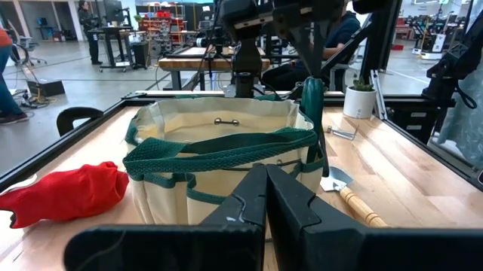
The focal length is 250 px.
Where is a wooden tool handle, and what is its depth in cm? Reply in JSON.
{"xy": [374, 221], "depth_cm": 28.6}
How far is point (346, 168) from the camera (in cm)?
44.2
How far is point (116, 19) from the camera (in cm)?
419.0
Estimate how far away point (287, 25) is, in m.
0.263
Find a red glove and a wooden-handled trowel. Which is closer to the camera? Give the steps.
Red glove: at (74, 194), depth ≈ 31.0 cm
Wooden-handled trowel: at (336, 181), depth ≈ 39.4 cm
Depths: 31.0 < 39.4
Answer: red glove
